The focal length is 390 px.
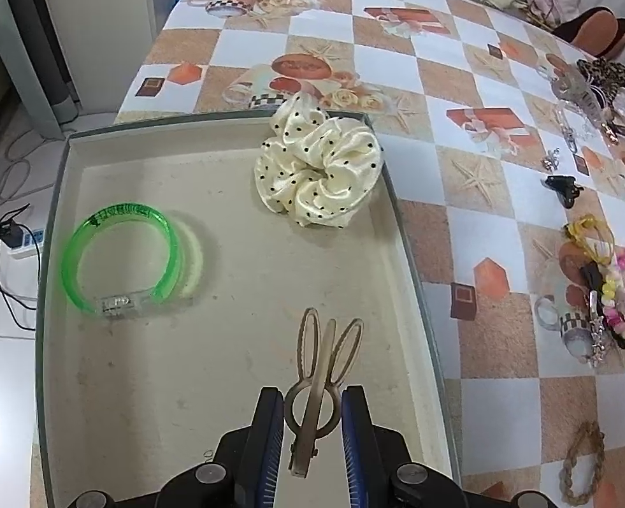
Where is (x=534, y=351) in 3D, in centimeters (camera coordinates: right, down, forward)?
(15.9, 6.6, 24.4)

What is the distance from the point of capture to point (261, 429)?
0.09m

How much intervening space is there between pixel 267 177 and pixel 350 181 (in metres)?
0.06

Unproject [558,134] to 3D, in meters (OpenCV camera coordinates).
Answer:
(0.269, -0.139, 0.361)

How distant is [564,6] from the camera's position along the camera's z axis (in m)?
0.72

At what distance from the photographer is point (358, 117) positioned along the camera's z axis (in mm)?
264

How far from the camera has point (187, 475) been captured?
7.1cm

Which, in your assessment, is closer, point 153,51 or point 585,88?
point 153,51

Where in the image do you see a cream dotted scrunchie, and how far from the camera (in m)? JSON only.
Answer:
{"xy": [316, 169], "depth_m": 0.237}

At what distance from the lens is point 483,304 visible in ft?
0.83

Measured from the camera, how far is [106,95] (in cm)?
94.5

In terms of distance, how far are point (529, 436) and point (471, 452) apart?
1.93 inches

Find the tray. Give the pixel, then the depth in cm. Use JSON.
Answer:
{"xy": [404, 271], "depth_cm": 22.2}

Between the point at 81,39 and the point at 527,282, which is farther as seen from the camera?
the point at 81,39

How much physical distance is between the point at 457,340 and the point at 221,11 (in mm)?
391

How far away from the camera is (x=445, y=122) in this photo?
1.078 ft

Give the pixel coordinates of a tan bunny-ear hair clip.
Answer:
(318, 371)

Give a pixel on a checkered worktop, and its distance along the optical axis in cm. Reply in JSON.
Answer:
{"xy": [468, 219], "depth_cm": 28.3}

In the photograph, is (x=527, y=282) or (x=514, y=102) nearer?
(x=527, y=282)

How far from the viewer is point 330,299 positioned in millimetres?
234

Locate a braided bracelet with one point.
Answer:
(581, 463)

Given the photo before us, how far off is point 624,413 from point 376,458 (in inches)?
11.84

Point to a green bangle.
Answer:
(121,261)
